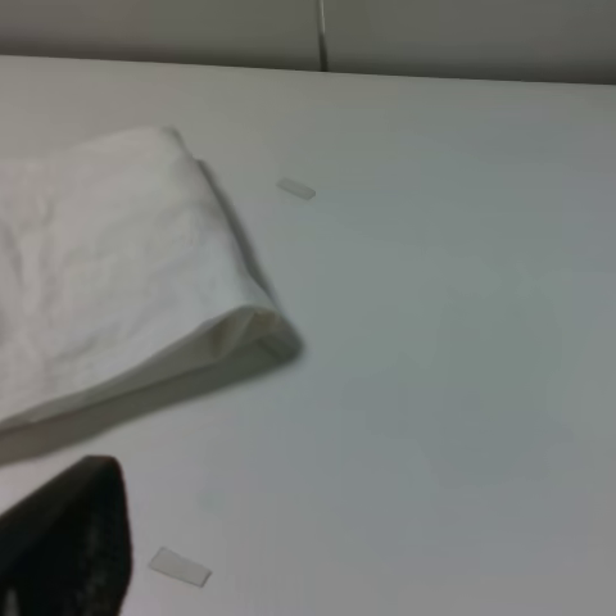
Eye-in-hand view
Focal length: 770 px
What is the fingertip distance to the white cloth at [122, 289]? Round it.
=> 35 centimeters
